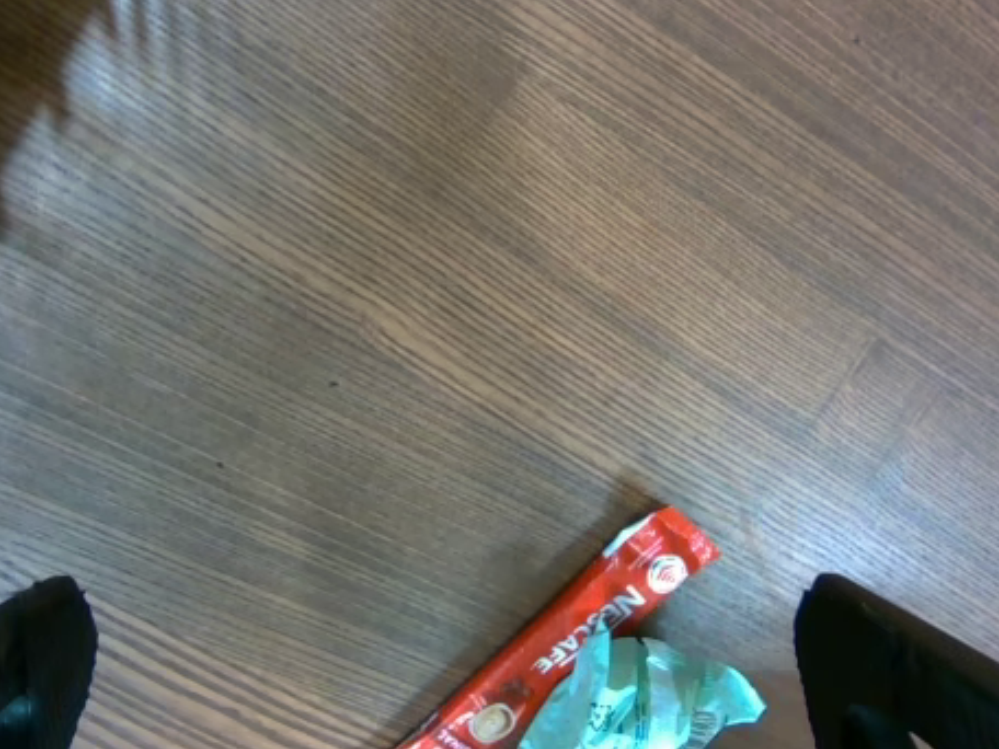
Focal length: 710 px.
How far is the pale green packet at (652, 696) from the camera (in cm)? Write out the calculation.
Real span ≈ 7.0 cm
Opposite edges: (550, 696), (759, 696)
Apparent span = 759 − 550 = 209 px
Depth = focal length × real span / apparent span = 710 × 7.0 / 209 = 23.8 cm
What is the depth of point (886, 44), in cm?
24.2
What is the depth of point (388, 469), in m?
0.243
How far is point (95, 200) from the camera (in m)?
0.214
